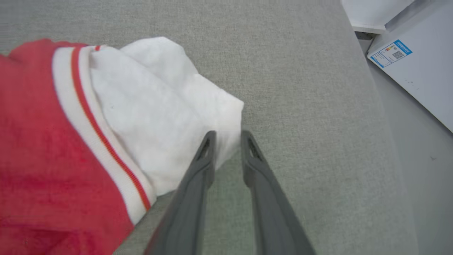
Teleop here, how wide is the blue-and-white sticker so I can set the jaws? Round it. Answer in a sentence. From the image, the width of the blue-and-white sticker is estimated at 6 cm.
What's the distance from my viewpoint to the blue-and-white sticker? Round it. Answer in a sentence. From the viewpoint of this photo, the blue-and-white sticker is 59 cm away.
